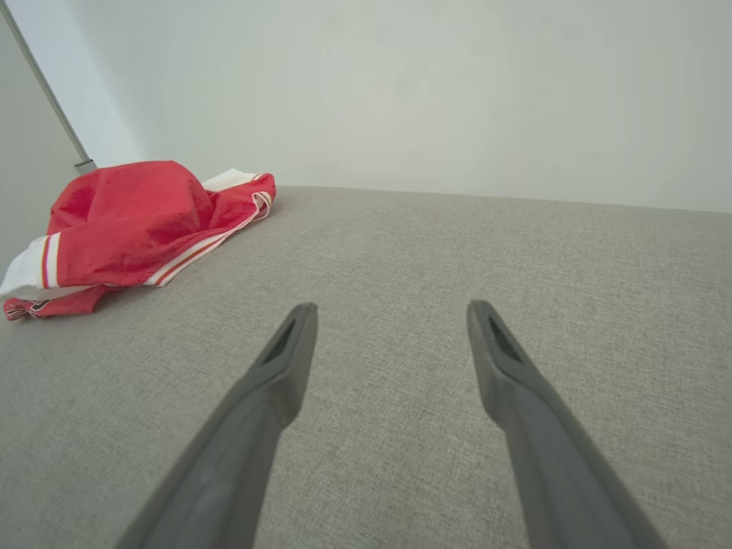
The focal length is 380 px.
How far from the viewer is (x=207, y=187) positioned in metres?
0.513

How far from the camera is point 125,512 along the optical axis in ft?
0.649

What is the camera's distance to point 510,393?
77 mm

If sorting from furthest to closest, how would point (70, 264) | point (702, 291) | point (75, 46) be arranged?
1. point (75, 46)
2. point (70, 264)
3. point (702, 291)

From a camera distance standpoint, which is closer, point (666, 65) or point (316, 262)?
point (316, 262)

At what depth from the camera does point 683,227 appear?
0.290 m

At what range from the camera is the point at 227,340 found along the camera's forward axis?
28.0cm

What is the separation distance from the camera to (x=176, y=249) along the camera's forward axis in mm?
388

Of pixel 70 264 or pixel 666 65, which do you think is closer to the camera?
pixel 70 264

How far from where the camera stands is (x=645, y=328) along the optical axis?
19.9 centimetres

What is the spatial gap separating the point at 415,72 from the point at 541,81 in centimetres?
19.3

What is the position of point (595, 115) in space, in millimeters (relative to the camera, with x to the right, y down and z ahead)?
(310, -217, 487)

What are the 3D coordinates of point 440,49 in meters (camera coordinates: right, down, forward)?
(0.110, -0.329, 0.558)

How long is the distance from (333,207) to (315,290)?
184 millimetres

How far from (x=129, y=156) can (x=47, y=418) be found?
1.066 meters

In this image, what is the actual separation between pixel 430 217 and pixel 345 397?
9.08 inches

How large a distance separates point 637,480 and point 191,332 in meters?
0.300

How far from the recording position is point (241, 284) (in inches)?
13.34

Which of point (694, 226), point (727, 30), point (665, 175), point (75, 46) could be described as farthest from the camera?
point (75, 46)

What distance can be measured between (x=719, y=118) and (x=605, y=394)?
1.530 ft

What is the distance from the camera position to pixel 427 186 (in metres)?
0.680

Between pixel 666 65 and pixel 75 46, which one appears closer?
pixel 666 65

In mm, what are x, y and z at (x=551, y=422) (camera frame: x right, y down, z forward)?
(36, 28, 66)
